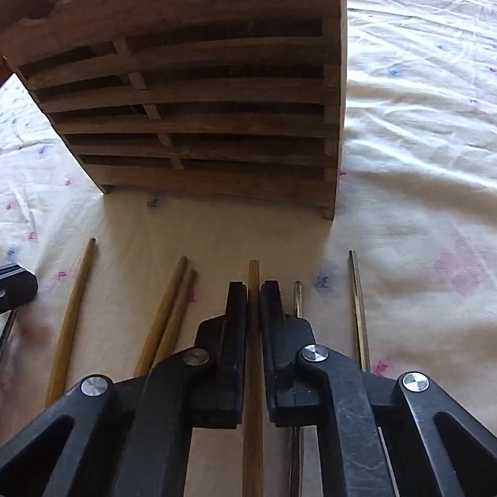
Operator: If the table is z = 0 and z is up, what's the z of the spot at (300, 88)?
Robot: 69 mm.
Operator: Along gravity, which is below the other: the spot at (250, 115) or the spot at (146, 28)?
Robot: The spot at (250, 115).
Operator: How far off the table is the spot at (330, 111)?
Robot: 60 mm.
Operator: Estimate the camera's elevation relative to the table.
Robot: 131 mm.
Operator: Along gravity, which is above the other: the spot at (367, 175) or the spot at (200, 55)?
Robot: The spot at (200, 55).
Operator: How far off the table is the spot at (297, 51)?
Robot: 84 mm.
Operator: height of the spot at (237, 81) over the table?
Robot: 72 mm.
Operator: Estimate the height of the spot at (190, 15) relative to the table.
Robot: 99 mm.
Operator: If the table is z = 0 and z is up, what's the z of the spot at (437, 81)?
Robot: 0 mm.
